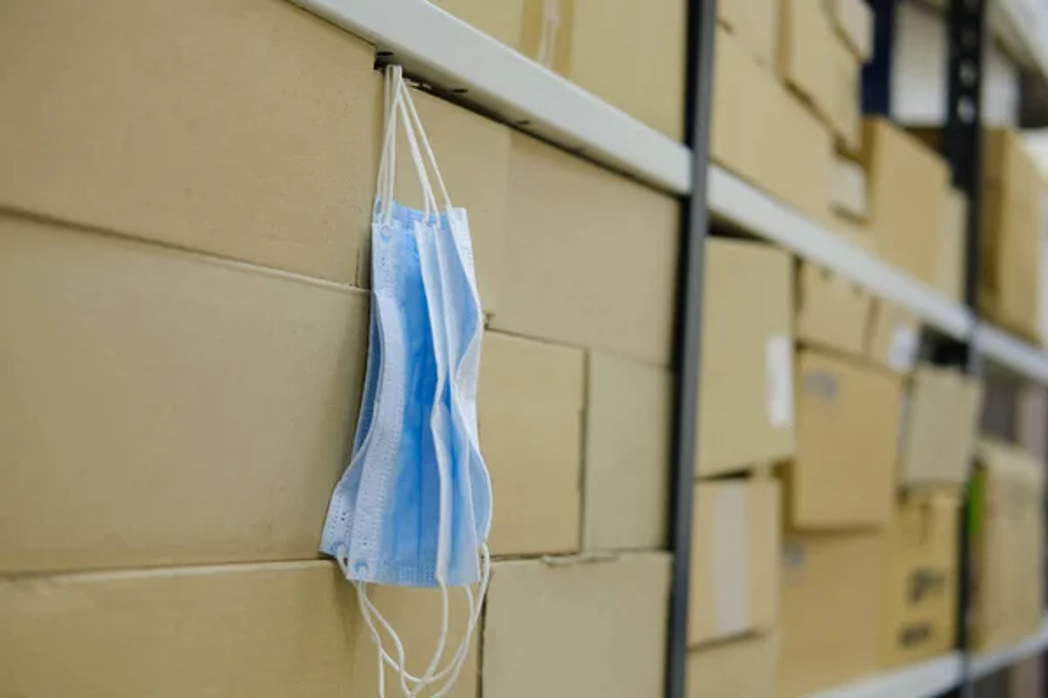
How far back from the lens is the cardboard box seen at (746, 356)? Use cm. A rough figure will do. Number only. 122
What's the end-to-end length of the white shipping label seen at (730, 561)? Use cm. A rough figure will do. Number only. 10
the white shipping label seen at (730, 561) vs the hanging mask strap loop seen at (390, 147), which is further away white shipping label
